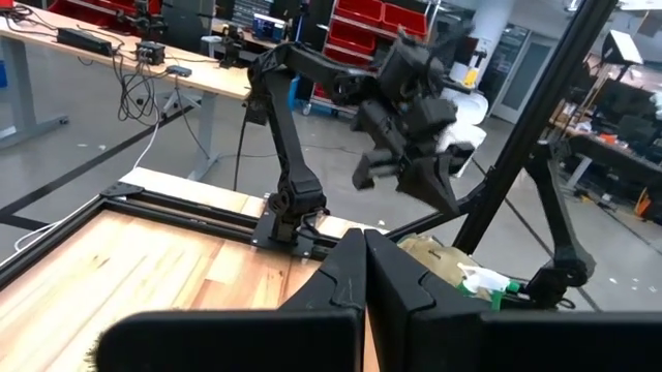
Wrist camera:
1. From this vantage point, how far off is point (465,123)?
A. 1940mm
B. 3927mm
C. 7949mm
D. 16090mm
B. 3927mm
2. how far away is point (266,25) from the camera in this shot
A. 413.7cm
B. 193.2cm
A. 413.7cm
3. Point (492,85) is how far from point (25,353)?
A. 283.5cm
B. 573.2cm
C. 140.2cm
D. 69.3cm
B. 573.2cm
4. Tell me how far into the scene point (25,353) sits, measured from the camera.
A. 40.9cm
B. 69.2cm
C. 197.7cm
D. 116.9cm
A. 40.9cm
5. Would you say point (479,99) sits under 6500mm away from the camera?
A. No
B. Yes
B. Yes
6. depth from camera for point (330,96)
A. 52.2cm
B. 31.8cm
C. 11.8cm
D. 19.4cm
A. 52.2cm
